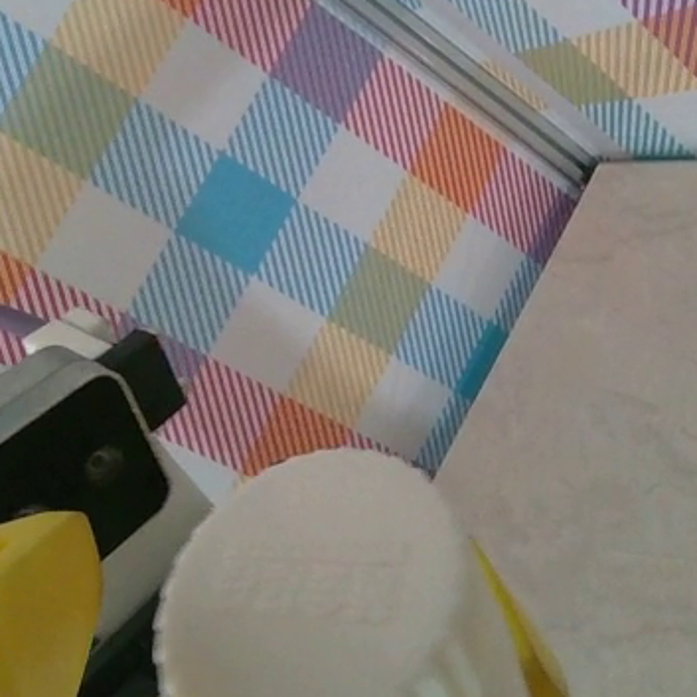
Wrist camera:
1. The distance from the gripper fingertips to the white cap near x=328, y=601 is what? (Unit: centimeters) Answer in JSON.
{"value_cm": 1.2}
